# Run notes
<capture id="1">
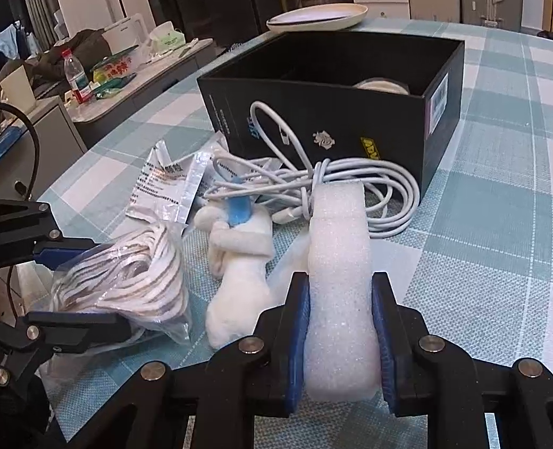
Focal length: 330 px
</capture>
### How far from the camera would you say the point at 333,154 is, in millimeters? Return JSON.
{"estimate_mm": 201}

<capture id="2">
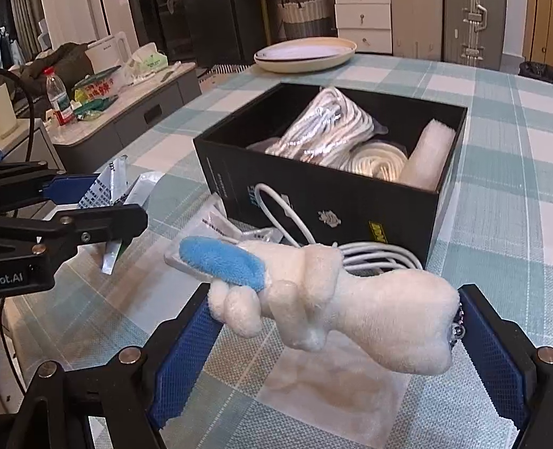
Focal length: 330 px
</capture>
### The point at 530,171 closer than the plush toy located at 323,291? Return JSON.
{"estimate": false}

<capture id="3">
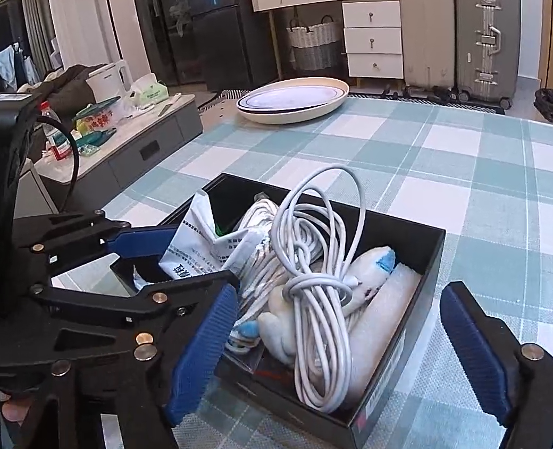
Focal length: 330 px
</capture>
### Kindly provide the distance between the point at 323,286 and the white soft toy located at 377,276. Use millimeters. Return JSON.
{"estimate_mm": 50}

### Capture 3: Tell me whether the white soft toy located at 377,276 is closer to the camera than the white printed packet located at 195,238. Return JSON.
{"estimate": true}

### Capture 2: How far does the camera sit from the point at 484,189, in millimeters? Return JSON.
{"estimate_mm": 241}

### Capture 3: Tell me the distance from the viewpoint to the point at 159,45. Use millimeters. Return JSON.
{"estimate_mm": 2606}

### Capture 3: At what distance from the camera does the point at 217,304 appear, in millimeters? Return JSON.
{"estimate_mm": 103}

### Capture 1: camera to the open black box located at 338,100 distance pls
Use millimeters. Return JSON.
{"estimate_mm": 169}

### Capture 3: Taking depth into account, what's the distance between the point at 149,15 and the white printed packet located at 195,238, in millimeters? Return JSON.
{"estimate_mm": 3151}

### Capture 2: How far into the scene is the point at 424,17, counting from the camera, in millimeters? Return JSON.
{"estimate_mm": 1388}

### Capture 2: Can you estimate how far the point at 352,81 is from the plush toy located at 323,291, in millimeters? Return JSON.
{"estimate_mm": 446}

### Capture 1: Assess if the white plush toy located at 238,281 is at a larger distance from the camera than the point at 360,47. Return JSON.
{"estimate": false}

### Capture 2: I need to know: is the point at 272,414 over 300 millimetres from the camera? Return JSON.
{"estimate": false}

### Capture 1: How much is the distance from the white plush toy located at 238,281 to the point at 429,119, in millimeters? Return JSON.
{"estimate_mm": 129}

